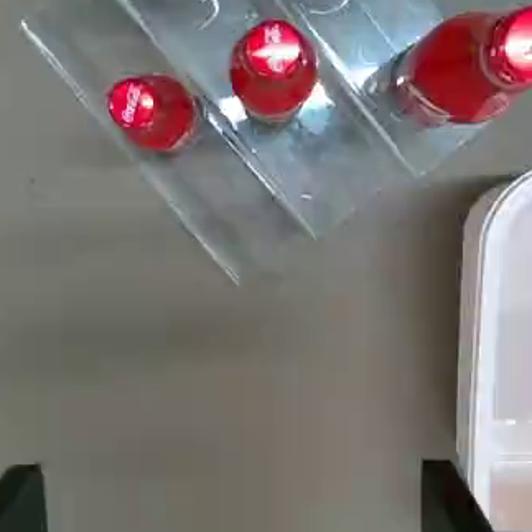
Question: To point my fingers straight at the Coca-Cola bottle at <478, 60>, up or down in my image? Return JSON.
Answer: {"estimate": "up"}

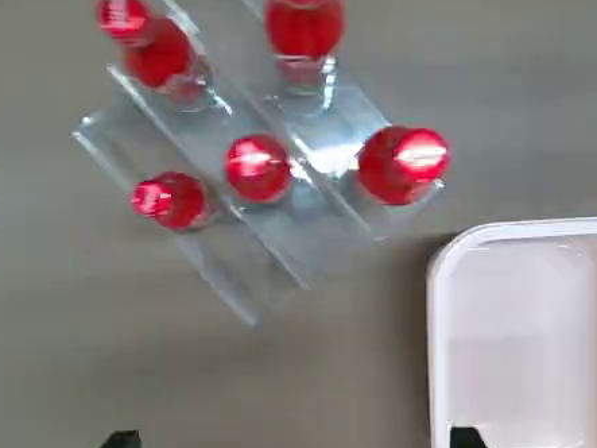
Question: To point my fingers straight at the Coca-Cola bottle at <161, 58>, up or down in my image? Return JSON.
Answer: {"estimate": "up"}

